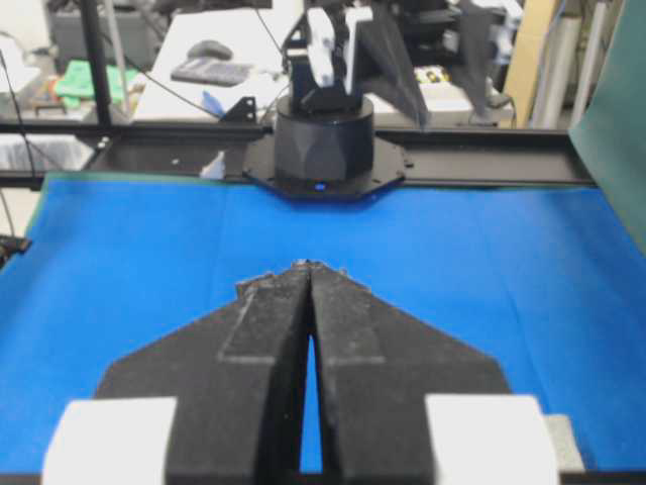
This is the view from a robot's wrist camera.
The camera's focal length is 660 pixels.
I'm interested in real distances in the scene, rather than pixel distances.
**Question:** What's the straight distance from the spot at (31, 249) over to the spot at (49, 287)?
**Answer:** They're about 7.9 cm apart.

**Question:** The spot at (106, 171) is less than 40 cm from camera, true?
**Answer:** no

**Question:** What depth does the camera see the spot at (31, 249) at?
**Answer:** Approximately 68.1 cm.

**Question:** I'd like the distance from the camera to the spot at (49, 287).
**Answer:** The spot at (49, 287) sits about 62.6 cm away.

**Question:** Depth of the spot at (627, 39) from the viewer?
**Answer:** Somewhere near 78.1 cm.

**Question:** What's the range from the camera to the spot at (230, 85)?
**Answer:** About 118.9 cm.

